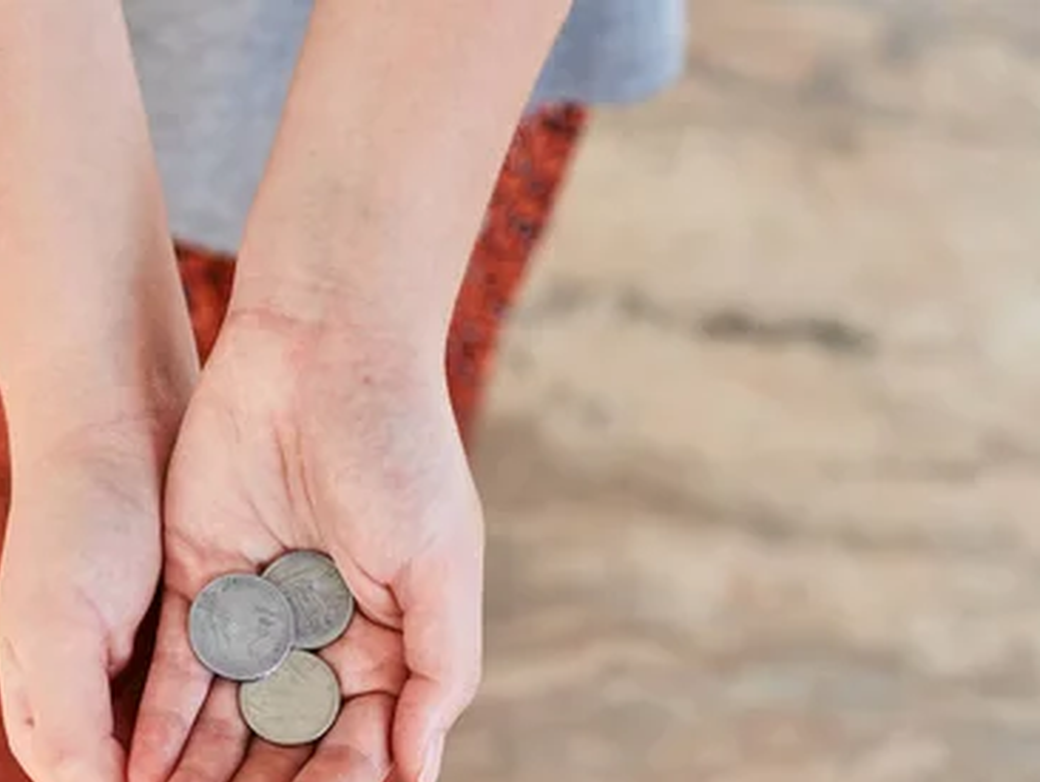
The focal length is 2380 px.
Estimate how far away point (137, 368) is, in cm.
56.1
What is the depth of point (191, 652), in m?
0.559
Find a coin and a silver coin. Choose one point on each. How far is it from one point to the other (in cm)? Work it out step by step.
Coin: at (242, 627), depth ≈ 55.8 cm
Silver coin: at (294, 700), depth ≈ 55.9 cm
Difference across the image ≈ 2.1 cm
Depth difference = 55.9 − 55.8 = 0.1 cm
Total distance = √(difference across the image² + depth difference²) = √(2.1² + 0.1²) = 2.1 cm
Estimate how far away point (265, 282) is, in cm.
55.5
